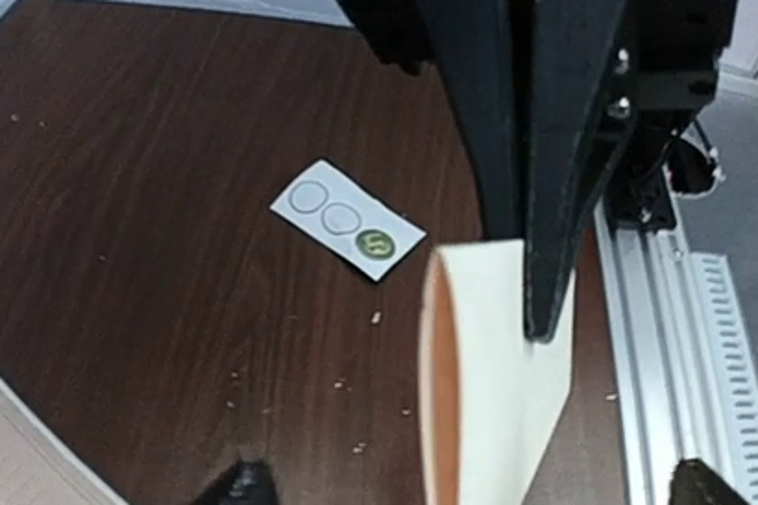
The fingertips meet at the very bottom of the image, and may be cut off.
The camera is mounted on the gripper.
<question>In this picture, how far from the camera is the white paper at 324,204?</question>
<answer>504 mm</answer>
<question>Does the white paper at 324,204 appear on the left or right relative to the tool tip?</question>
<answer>Left</answer>
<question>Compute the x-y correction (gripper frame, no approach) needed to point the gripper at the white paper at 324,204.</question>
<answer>122 mm left, 144 mm down</answer>
